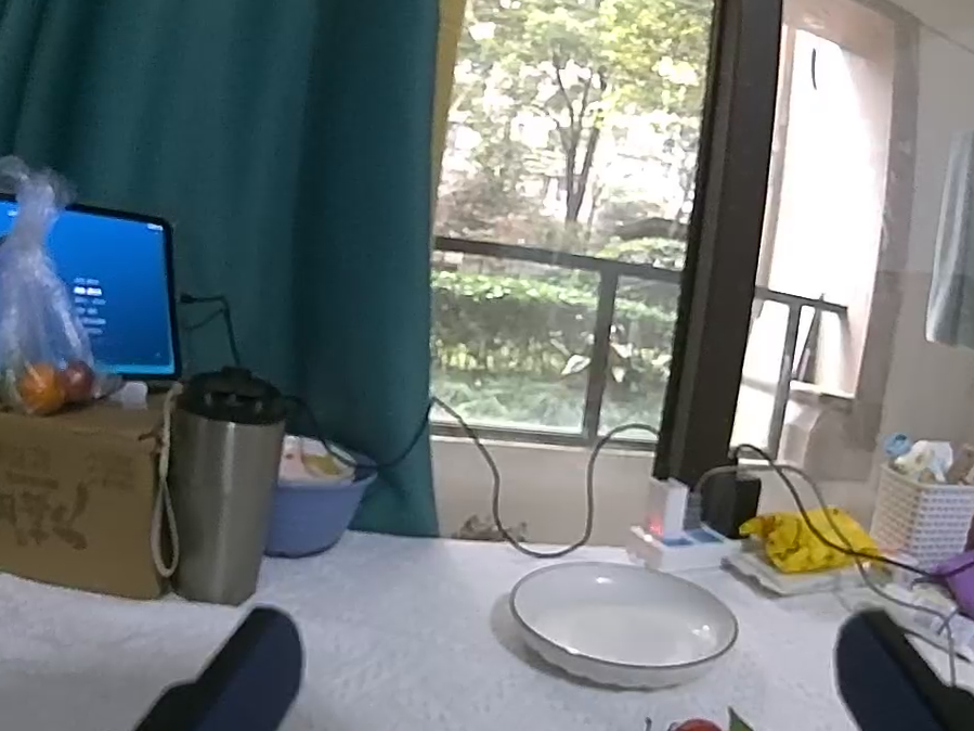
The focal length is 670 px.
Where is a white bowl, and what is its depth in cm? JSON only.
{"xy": [619, 624], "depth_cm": 52.9}
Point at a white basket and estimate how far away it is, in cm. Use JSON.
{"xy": [920, 516], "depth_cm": 66.0}
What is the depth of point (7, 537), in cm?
37.5
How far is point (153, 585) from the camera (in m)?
0.415
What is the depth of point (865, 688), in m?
0.097
